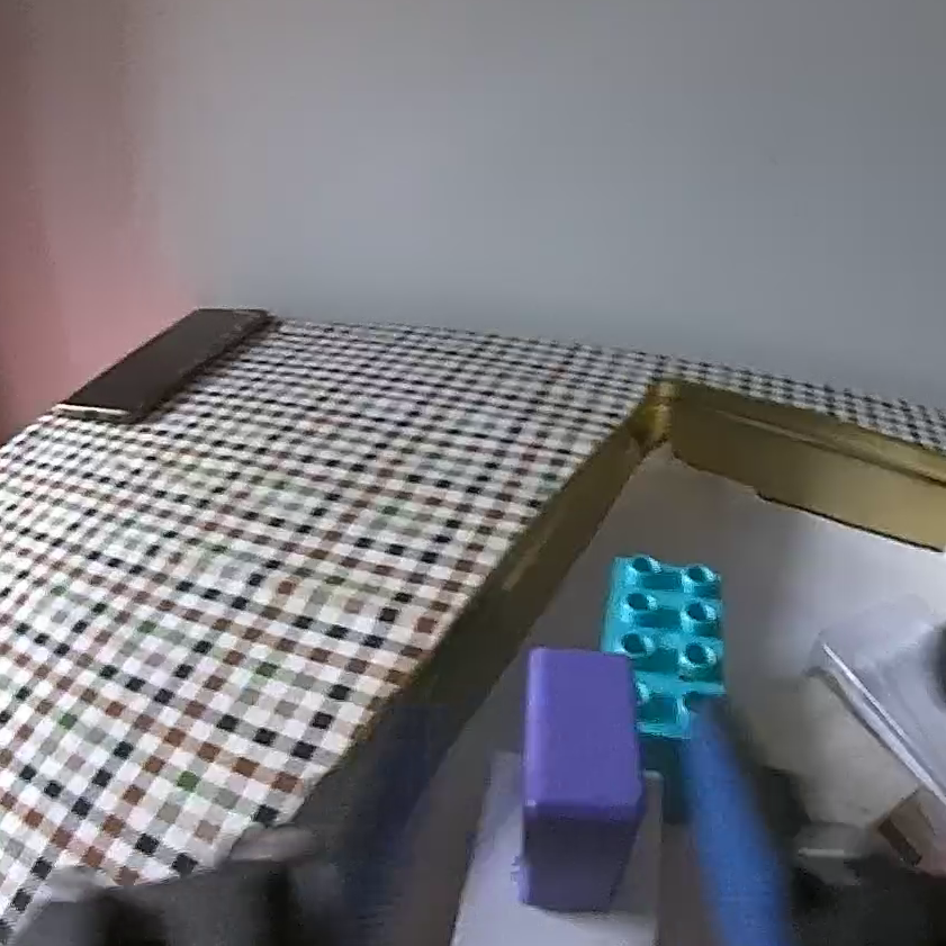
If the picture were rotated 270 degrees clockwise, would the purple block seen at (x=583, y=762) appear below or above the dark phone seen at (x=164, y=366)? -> above
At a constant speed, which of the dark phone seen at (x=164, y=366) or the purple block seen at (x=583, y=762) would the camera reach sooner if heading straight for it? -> the purple block
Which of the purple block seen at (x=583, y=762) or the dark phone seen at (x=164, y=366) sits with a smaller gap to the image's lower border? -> the purple block
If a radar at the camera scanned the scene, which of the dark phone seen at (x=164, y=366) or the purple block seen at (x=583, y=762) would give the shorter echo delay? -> the purple block
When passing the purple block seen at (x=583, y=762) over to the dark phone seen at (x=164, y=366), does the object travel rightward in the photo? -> no
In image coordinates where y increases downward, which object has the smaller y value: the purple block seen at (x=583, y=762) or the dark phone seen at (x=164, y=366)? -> the dark phone
